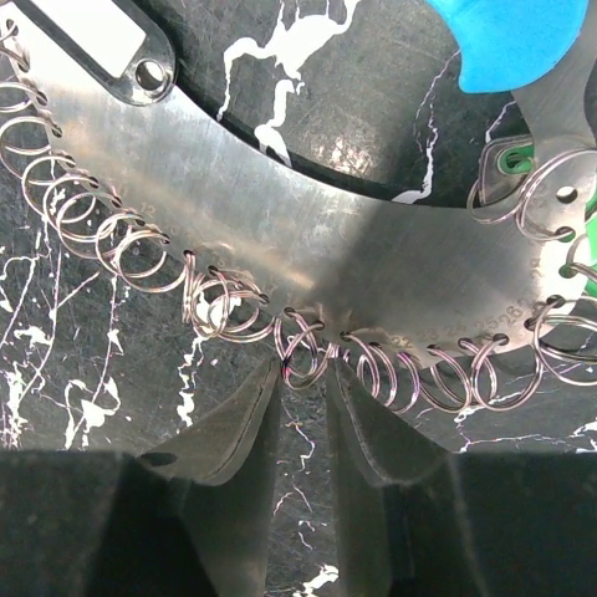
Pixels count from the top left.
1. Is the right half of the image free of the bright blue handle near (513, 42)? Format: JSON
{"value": "no"}
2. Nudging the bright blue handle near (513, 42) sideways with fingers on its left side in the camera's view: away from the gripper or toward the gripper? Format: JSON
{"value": "away from the gripper"}
